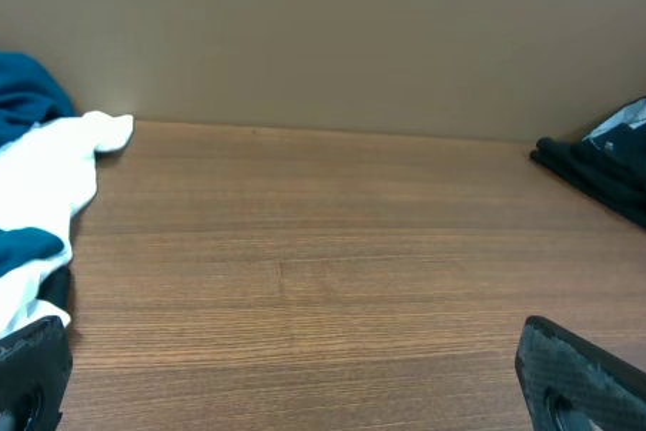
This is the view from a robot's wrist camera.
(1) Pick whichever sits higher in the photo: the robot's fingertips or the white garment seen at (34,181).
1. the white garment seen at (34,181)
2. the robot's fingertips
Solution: 1
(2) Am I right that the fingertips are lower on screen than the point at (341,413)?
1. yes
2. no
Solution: 2
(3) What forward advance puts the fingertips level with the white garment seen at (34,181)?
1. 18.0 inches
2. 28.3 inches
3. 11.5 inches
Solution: 3
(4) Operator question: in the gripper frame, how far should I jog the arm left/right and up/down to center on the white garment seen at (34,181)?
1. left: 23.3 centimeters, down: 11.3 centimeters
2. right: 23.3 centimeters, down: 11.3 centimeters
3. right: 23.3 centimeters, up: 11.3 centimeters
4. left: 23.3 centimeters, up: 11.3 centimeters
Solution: 1
